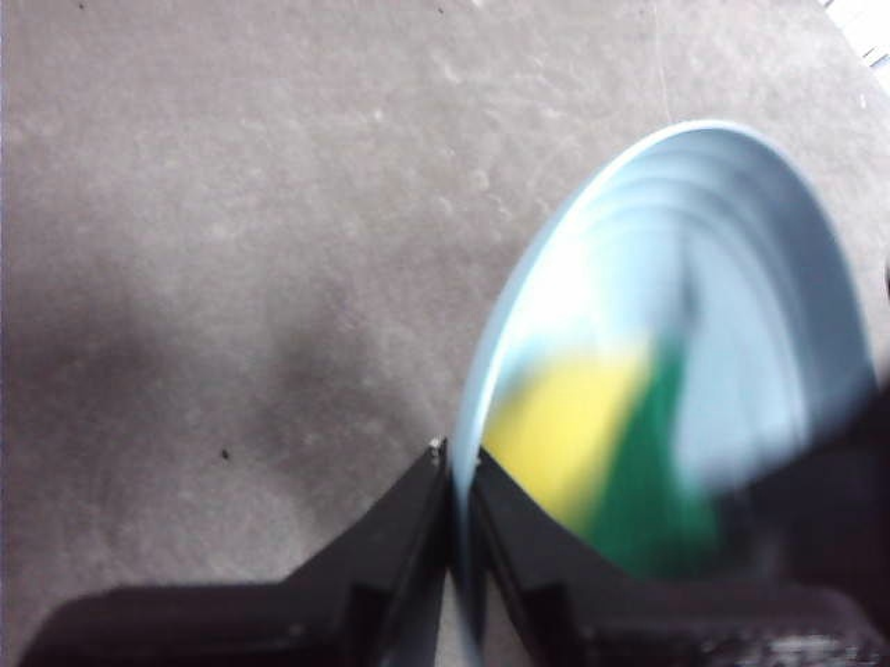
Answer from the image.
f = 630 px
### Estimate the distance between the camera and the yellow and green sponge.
Around 17.1 cm

